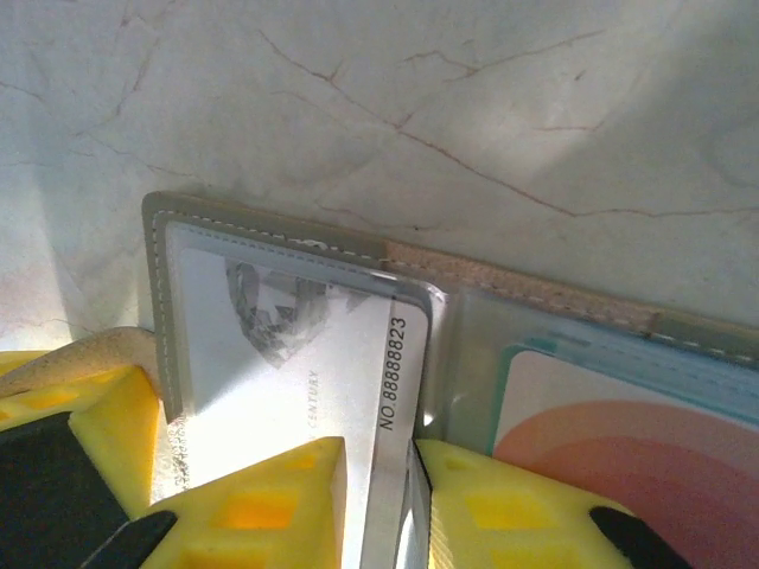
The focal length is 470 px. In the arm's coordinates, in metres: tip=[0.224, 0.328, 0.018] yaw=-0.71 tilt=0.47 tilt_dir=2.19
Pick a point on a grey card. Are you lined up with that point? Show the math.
Grey card: at (295, 369)
Spot straight below the gripper: (388, 451)
Gap right in the picture ≈ -0.021 m
Gap up in the picture ≈ 0.015 m
Picture right, in the arm's axes = (cos(yaw), sin(yaw)) = (cos(-0.71), sin(-0.71)) = (0.758, -0.652)
Picture up, in the arm's axes = (-sin(yaw), cos(yaw)) = (0.652, 0.758)
Move = gap right × picture right + gap up × picture up = -0.021 × (0.758, -0.652) + 0.015 × (0.652, 0.758) = (-0.006, 0.025) m
Target = tip + move = (0.224, 0.328) + (-0.006, 0.025) = (0.218, 0.353) m
Distance to move = √((-0.006)² + 0.025²) = 0.026 m
Lined up (within 0.02 m)? 0.026 ≥ 0.02, so no
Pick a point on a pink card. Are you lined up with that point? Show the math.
Pink card: at (629, 445)
Spot straight below the gripper: (388, 451)
Gap right in the picture ≈ 0.042 m
Gap up in the picture ≈ 0.016 m
Picture right, in the arm's axes = (cos(yaw), sin(yaw)) = (cos(-0.71), sin(-0.71)) = (0.758, -0.652)
Picture up, in the arm's axes = (-sin(yaw), cos(yaw)) = (0.652, 0.758)
Move = gap right × picture right + gap up × picture up = 0.042 × (0.758, -0.652) + 0.016 × (0.652, 0.758) = (0.042, -0.015) m
Target = tip + move = (0.224, 0.328) + (0.042, -0.015) = (0.266, 0.313) m
Distance to move = √(0.042² + (-0.015)²) = 0.045 m
Lined up (within 0.02 m)? 0.045 ≥ 0.02, so no
